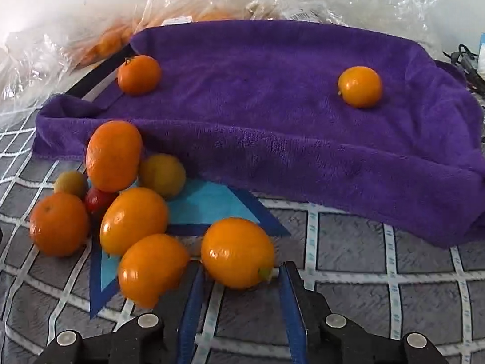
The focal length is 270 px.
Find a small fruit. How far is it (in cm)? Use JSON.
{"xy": [237, 250], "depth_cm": 10.7}
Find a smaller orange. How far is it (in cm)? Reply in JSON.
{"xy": [358, 84], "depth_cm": 17.5}
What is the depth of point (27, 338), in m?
0.105
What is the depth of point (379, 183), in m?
0.122
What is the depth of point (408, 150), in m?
0.156
